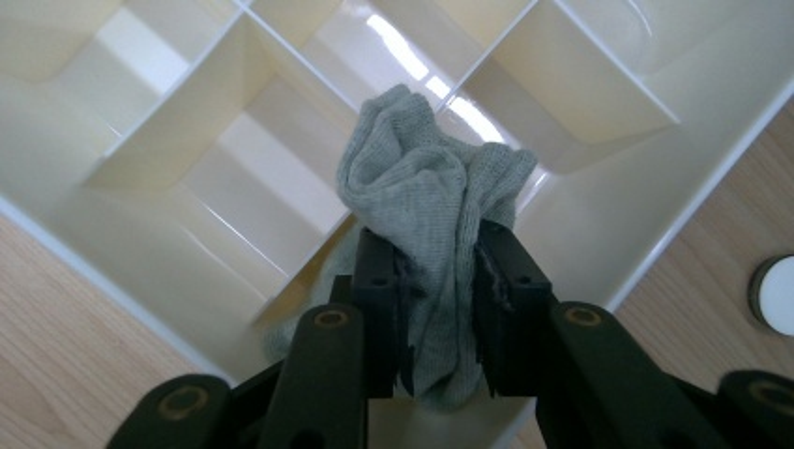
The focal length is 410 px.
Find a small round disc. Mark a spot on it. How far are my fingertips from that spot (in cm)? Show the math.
Where the fingertips would meet: pixel (428, 248), depth ≈ 11.2 cm
Small round disc: pixel (774, 296), depth ≈ 17.6 cm
Ahead = object depth - fingertip depth = 17.6 - 11.2 = 6.4 cm
Right of the fingertips ≈ 15.6 cm
Down from the fingertips ≈ 2.5 cm
Total distance = √(ahead² + right² + down²) = √(6.4² + 15.6² + 2.5²) = 17.0 cm
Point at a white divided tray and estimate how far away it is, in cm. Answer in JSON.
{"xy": [176, 272], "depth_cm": 11.2}
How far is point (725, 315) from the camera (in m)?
0.179
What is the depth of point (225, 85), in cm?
13.0
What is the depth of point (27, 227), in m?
0.078
